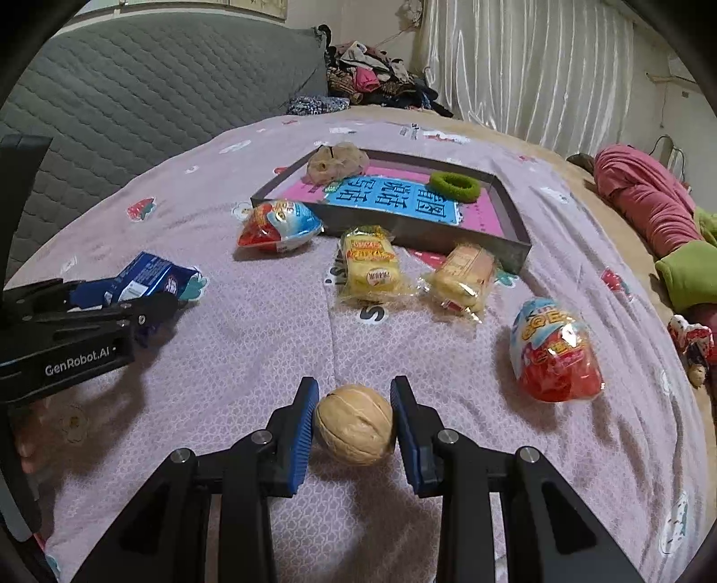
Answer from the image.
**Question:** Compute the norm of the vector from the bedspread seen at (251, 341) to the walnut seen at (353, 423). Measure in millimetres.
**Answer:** 107 mm.

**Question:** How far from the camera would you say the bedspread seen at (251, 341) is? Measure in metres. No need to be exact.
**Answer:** 0.17 m.

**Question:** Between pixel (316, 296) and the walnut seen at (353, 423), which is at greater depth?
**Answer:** Pixel (316, 296).

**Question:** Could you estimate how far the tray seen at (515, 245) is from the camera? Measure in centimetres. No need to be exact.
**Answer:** 23 cm.

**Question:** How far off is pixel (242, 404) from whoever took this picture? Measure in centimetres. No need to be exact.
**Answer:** 14 cm.

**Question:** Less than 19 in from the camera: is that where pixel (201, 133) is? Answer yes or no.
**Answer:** No.

